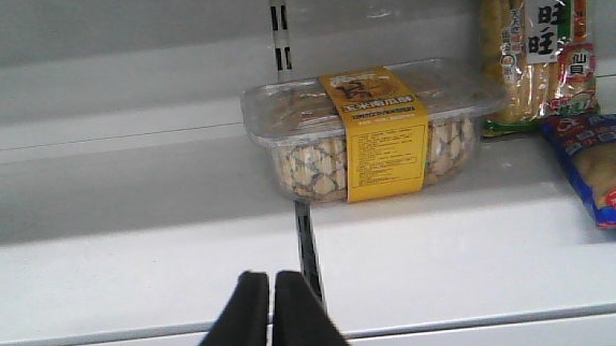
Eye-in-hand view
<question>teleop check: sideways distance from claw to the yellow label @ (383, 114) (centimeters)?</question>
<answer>right by 10.7 centimeters</answer>
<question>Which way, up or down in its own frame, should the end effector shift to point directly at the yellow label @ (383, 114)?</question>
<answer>down</answer>
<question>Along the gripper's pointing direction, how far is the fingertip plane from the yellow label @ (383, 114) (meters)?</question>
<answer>0.390 meters</answer>
